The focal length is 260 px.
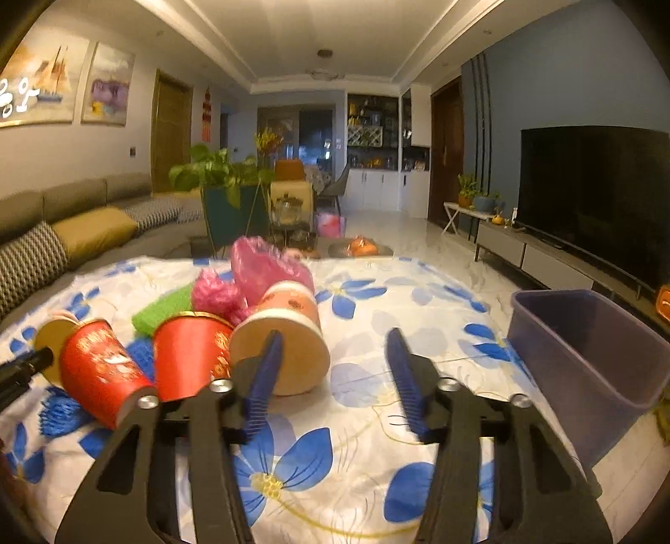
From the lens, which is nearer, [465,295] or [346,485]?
[346,485]

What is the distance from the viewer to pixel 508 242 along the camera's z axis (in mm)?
1576

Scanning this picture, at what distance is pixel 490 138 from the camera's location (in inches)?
82.96

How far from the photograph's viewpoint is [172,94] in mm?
2081

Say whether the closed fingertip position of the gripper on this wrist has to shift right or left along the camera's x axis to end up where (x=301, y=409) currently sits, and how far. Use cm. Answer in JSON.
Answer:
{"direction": "left", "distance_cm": 2.4}

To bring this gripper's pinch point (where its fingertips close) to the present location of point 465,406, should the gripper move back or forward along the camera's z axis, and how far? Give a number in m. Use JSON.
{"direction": "back", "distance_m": 0.067}

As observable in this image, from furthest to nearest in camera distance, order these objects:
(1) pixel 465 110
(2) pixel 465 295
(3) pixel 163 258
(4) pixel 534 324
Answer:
(1) pixel 465 110, (3) pixel 163 258, (2) pixel 465 295, (4) pixel 534 324

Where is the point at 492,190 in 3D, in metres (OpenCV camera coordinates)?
(1.643, -0.887, 2.242)

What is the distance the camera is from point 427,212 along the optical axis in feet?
13.479

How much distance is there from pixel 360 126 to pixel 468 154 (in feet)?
7.546

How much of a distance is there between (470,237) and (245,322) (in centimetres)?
303.1

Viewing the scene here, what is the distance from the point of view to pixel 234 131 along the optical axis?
13.421ft

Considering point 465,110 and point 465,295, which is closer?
point 465,295

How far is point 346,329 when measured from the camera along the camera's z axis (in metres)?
0.228

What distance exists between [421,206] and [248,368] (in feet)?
14.716

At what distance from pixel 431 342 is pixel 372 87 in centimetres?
498.3

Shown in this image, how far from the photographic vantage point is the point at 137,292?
11.76 inches

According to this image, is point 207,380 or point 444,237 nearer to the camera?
point 207,380

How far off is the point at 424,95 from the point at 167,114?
149.97 inches

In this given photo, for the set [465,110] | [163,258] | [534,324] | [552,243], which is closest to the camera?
[534,324]

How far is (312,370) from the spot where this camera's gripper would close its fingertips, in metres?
0.044

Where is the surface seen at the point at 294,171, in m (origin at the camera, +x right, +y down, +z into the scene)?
(-0.468, -1.193, 2.791)

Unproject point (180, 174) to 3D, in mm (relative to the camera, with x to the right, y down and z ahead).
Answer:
(-344, -223, 471)

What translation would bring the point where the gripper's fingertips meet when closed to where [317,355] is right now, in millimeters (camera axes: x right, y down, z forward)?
(-12, 14, 29)

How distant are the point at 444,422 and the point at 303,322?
106 millimetres

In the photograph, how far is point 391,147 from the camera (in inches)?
167.44

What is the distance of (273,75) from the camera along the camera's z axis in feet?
10.990
